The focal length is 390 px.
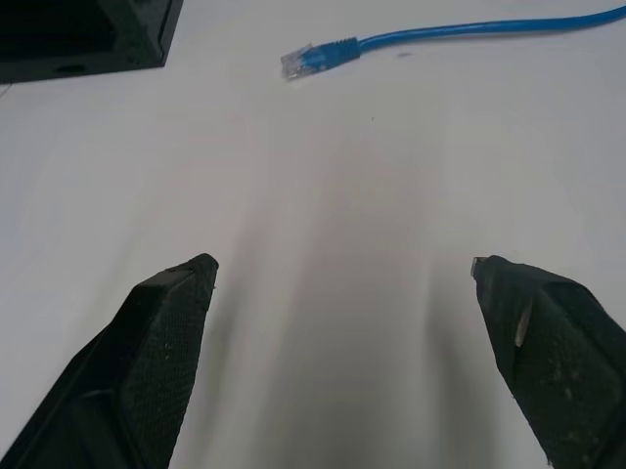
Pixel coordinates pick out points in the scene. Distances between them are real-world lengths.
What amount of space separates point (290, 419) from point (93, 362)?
0.081m

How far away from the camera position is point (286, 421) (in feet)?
0.410

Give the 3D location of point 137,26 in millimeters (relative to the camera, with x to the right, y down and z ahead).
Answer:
(-94, -114, 206)

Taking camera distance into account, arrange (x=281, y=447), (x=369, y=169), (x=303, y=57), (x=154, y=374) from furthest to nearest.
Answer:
1. (x=303, y=57)
2. (x=369, y=169)
3. (x=281, y=447)
4. (x=154, y=374)

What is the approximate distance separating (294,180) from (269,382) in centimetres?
8.5

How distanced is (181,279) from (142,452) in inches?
1.27

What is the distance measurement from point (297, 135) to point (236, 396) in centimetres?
11.6

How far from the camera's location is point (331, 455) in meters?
0.119

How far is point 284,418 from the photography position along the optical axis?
125 millimetres

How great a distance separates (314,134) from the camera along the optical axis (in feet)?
0.594

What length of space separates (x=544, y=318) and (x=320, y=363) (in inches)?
3.16

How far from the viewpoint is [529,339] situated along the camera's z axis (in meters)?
0.074

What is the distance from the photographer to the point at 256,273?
6.05 inches

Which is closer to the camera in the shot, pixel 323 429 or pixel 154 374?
pixel 154 374

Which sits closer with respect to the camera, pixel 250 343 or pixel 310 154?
pixel 250 343

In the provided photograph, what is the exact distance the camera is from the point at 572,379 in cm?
6.3

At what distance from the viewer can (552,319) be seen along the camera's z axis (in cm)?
6.7

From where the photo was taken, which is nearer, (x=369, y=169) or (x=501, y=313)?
(x=501, y=313)

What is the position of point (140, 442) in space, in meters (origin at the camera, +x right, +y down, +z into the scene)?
(-0.027, 0.033, 0.061)

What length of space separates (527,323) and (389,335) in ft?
0.210

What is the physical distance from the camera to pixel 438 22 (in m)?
0.197

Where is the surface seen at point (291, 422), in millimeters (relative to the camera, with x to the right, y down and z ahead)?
(-7, 60, 125)

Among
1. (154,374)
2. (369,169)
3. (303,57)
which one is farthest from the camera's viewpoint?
(303,57)
